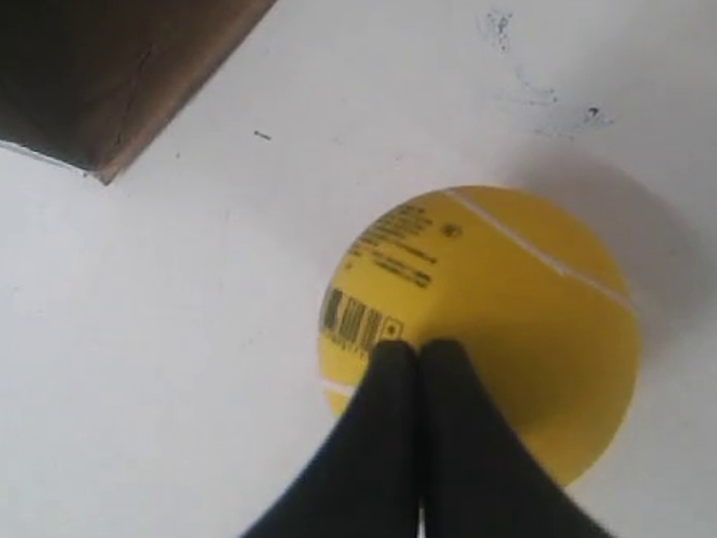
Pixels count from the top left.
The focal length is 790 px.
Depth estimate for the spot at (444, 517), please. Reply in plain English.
The distance from the camera to the spot at (444, 517) is 7.6 cm.
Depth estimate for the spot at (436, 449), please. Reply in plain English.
The distance from the camera to the spot at (436, 449) is 8.8 cm.
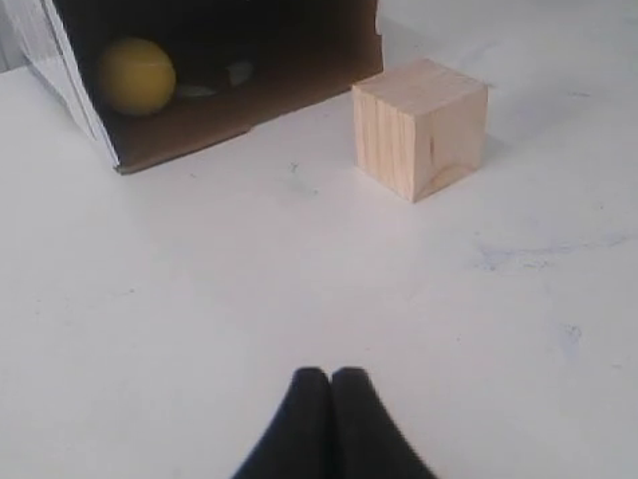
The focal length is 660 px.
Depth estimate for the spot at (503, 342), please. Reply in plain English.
The distance from the camera to the spot at (503, 342) is 32.2 cm.
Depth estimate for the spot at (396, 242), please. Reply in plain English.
The distance from the camera to the spot at (396, 242) is 38.9 cm.
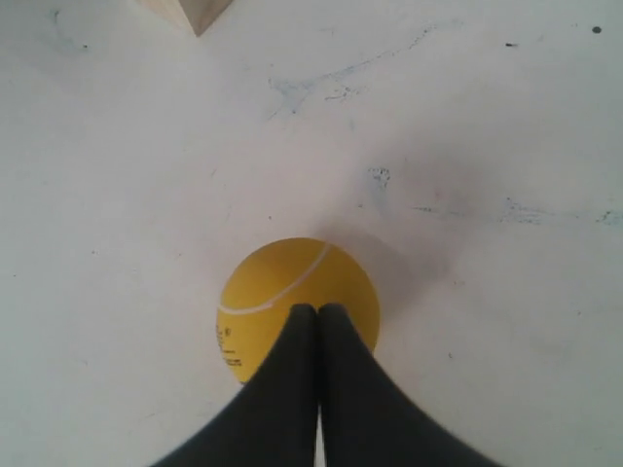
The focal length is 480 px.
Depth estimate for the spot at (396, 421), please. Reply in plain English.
The distance from the camera to the spot at (396, 421) is 7.0 cm.
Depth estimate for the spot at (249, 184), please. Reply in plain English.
The distance from the camera to the spot at (249, 184) is 23.3 cm.
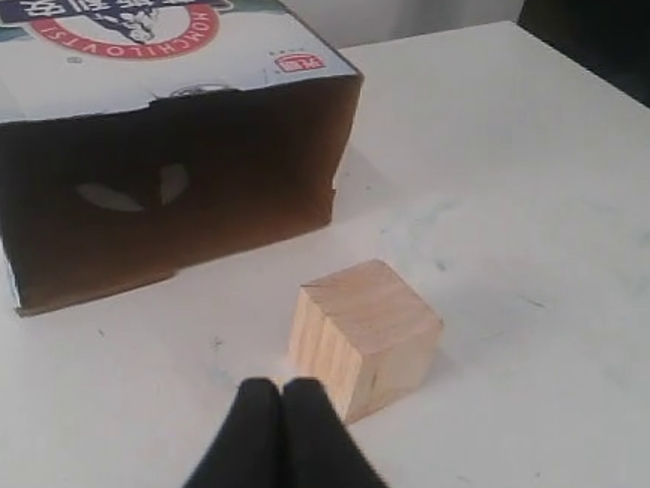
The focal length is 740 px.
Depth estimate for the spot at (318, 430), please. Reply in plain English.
The distance from the camera to the spot at (318, 430) is 9.7 cm.
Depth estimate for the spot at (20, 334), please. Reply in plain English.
The distance from the camera to the spot at (20, 334) is 43.6 cm.
